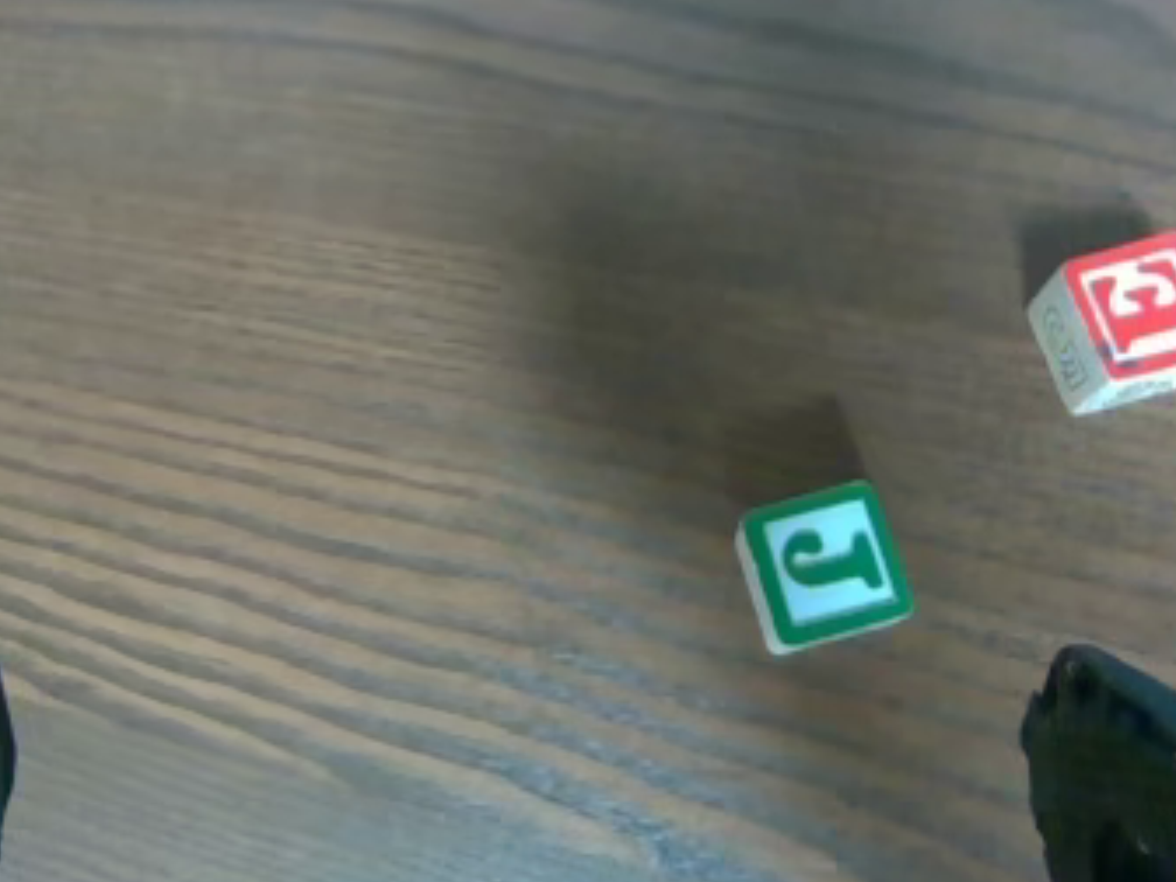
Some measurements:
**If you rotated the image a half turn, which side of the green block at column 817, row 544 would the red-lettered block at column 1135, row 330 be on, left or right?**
left

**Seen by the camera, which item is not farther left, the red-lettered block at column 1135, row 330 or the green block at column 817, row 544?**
the red-lettered block

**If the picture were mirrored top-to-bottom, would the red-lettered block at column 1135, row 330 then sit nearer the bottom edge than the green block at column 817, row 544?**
yes

